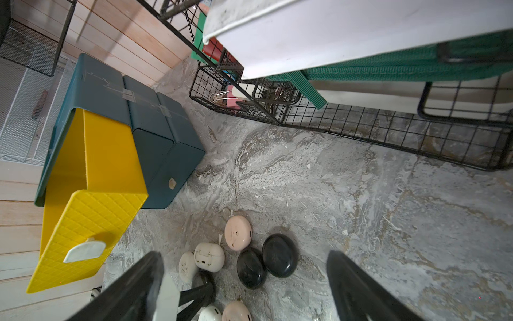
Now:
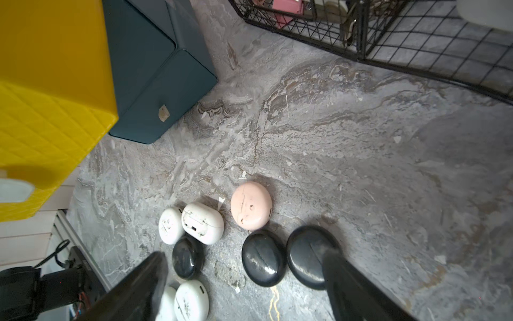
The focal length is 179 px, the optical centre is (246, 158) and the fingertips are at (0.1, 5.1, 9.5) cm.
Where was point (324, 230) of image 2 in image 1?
[284, 235]
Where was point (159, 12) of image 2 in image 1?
[161, 125]
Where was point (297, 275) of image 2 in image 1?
[272, 272]
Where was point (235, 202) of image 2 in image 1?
[227, 233]
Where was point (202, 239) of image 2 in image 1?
[210, 268]
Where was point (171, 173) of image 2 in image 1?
[183, 226]
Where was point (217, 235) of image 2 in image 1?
[220, 262]
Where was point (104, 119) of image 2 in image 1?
[142, 198]
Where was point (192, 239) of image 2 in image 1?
[204, 272]
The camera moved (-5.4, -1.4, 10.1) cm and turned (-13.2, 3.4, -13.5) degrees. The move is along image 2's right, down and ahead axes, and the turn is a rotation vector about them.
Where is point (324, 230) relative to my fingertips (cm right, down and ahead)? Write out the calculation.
Same point in image 1: (284, 235)
Lens distortion: small
Corrected for the turn = (284, 235) rotated by (13.2, -3.4, 13.5) degrees = (258, 195)
Disparity in x = 258 - 324 = -66 px
Pixels from centre = 258 - 246 = 12 px
Depth = (focal length * move right - pixels from centre * move ahead) / disparity = (179 * (-5.4) - 12 * 10.1) / (-66) = (-966.6 - 121.2) / (-66) = -1087.8 / (-66) = 16.5 cm
Right of the camera: about 7.3 cm
Down from the camera: about 6.2 cm
Offset = (right, down, depth) - fingertips = (7.3, 6.2, 16.5) - (0.1, 5.1, 9.5) = (7.2, 1.1, 7.0) cm
Between the fingers? no
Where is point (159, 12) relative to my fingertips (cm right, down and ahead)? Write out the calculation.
Same point in image 1: (161, 125)
Lens distortion: small, but non-square pixels can throw off triangulation
Depth: about 21.5 cm
Right of the camera: about -10.4 cm
Down from the camera: about -16.3 cm
Offset = (right, down, depth) - fingertips = (-10.4, -16.3, 21.5) - (0.1, 5.1, 9.5) = (-10.5, -21.4, 12.0) cm
Between the fingers? no
